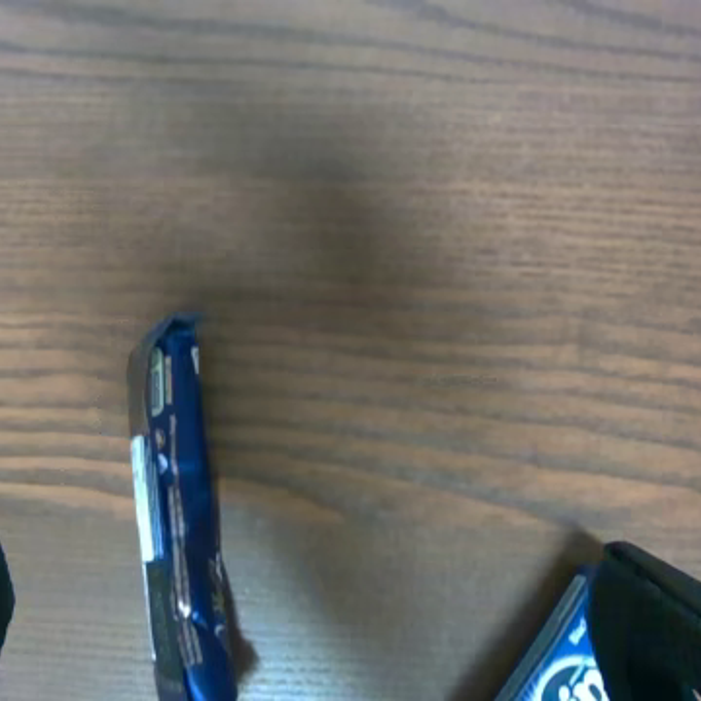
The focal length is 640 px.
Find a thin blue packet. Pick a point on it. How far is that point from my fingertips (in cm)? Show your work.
Where the fingertips would meet: at (286, 576), depth: about 9.5 cm
Thin blue packet: at (174, 487), depth: about 21.4 cm
Forward = object depth - fingertip depth = 21.4 - 9.5 = 11.9 cm
Right of the fingertips: about -3.9 cm
Down from the fingertips: about 1.2 cm
Total distance = sqrt(forward^2 + right^2 + down^2) = sqrt(11.9^2 + (-3.9)^2 + 1.2^2) = 12.6 cm
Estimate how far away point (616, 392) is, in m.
0.245
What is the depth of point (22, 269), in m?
0.265
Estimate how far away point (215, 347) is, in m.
0.254
